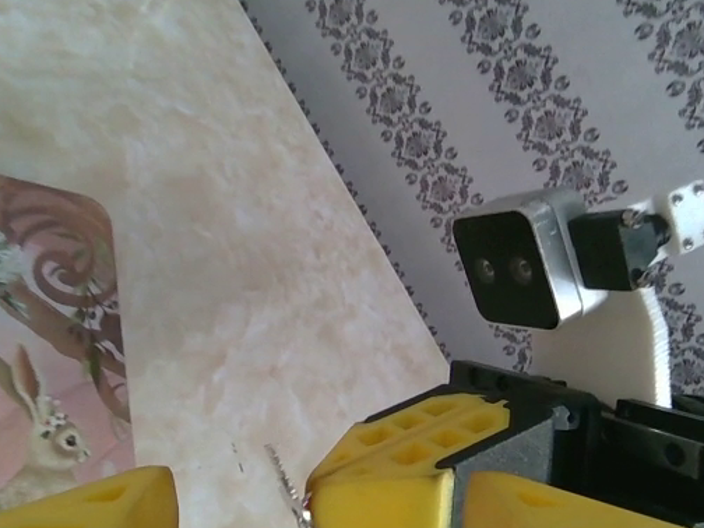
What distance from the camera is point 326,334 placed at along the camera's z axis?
0.495m

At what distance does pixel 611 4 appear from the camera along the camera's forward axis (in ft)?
1.754

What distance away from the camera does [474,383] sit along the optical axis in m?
0.211

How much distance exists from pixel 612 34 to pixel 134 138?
17.49 inches

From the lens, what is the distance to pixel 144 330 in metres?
0.355

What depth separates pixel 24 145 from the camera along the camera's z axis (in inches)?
13.63

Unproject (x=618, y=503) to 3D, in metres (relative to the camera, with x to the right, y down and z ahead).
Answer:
(0.077, 0.069, 0.159)

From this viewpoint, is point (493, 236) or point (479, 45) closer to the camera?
point (493, 236)

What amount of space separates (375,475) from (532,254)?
0.266 ft

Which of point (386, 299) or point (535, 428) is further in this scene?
point (386, 299)

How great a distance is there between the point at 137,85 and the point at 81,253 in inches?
9.84

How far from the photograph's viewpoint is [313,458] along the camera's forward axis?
16.50 inches

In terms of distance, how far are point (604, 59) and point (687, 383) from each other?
1.122 ft

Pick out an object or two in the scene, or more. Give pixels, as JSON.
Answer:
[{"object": "key", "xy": [284, 482]}]

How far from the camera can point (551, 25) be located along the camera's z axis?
561 millimetres

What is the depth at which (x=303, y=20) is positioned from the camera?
676 mm

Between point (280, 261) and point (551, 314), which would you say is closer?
point (551, 314)

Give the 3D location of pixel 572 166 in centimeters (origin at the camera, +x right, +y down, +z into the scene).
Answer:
(22.6, -9.9, 58.8)
